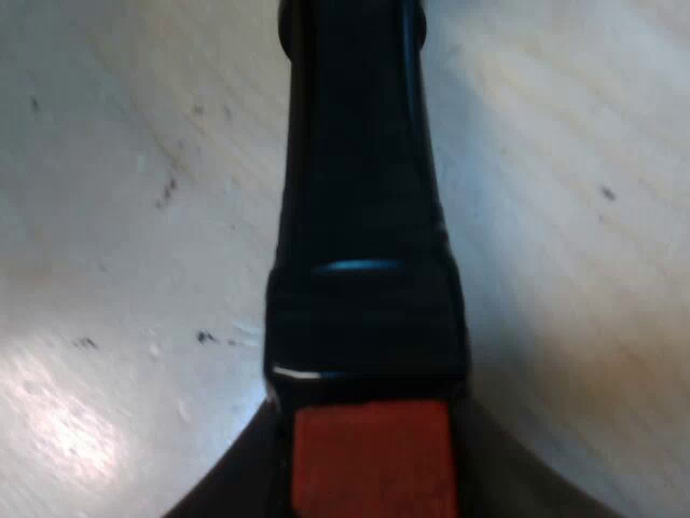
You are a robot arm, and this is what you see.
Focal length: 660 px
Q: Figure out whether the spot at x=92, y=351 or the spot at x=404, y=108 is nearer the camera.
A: The spot at x=404, y=108.
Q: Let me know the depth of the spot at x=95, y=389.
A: ~155mm.
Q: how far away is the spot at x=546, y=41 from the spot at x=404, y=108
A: ~95mm.
